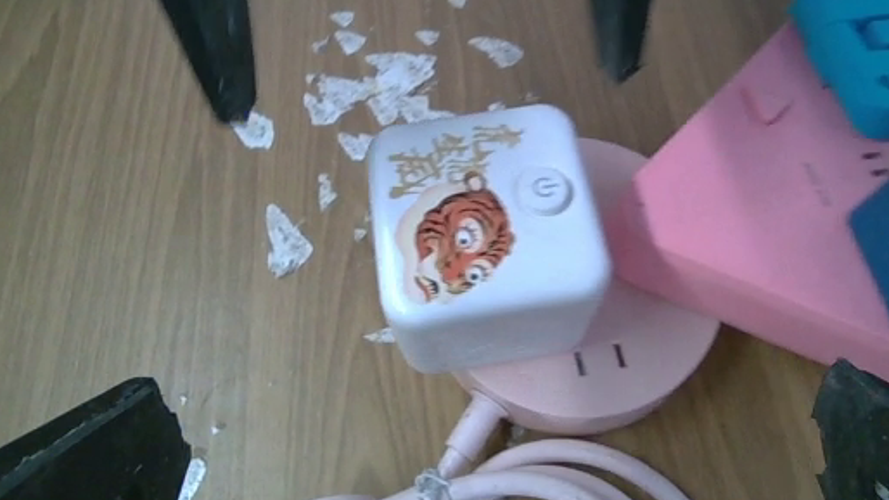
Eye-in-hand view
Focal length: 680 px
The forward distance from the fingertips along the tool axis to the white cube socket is 0.07 m.
